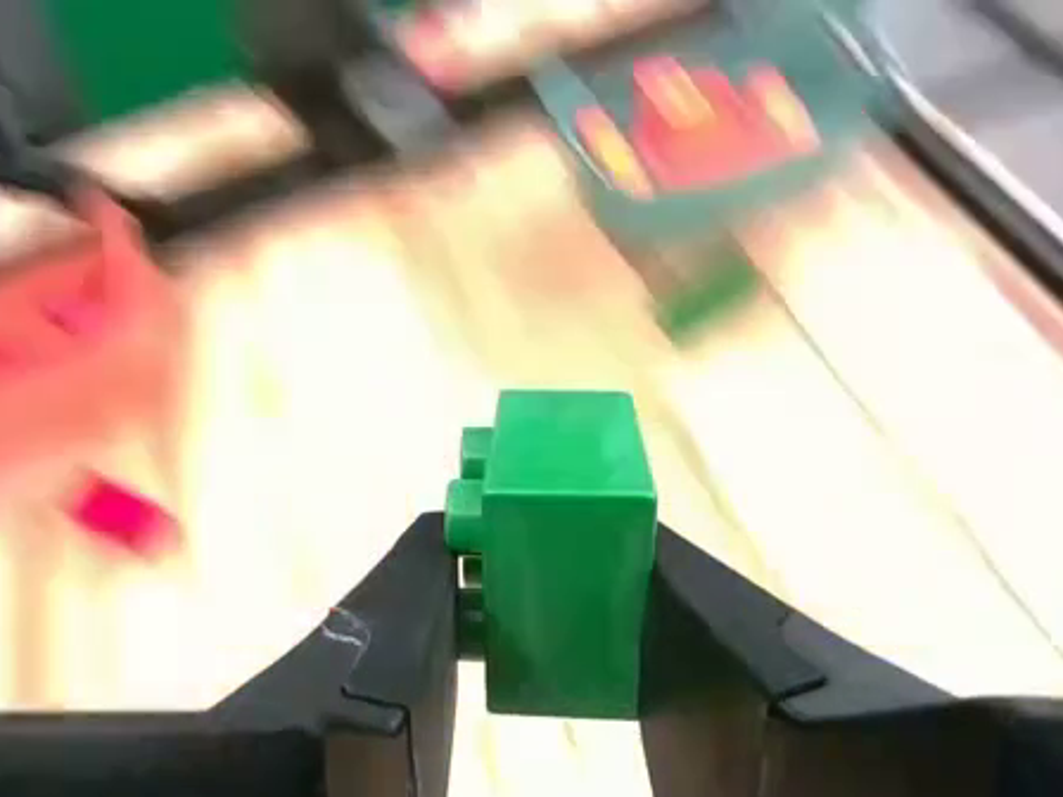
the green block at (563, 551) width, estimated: 2.4 centimetres.
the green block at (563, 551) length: 4.2 centimetres.
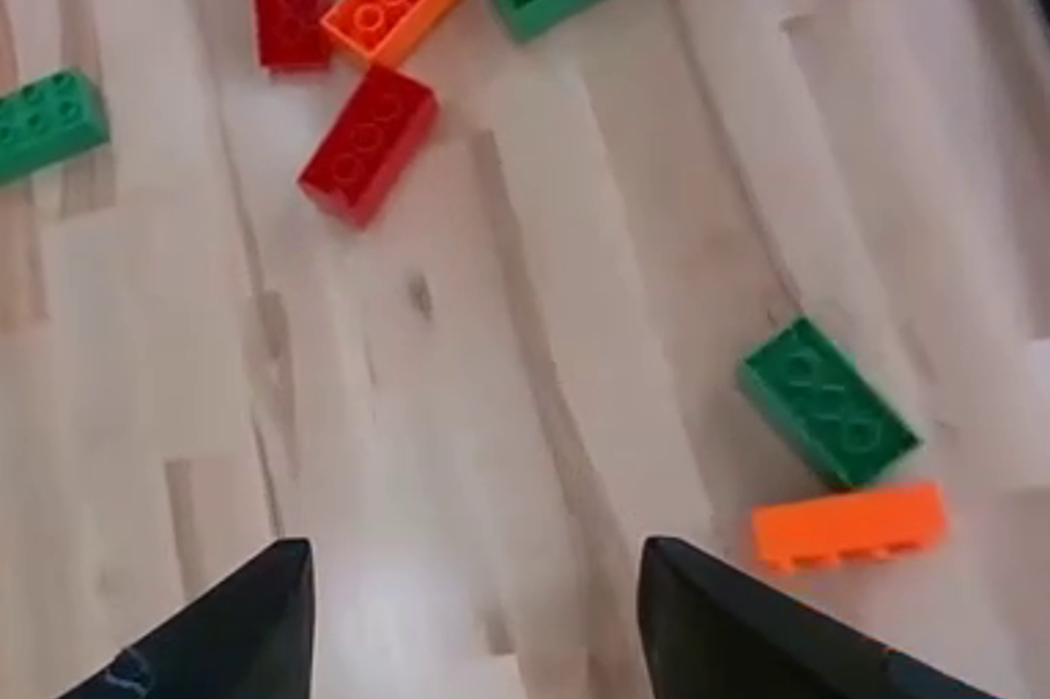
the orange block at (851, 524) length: 6.7 centimetres.
